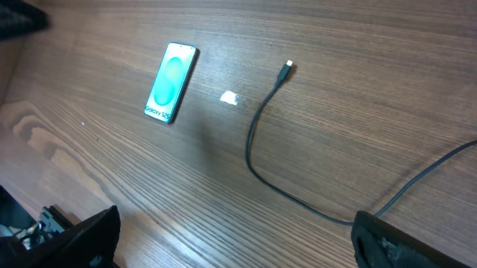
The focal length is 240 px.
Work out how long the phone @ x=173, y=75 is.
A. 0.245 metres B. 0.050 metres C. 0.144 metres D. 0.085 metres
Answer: C
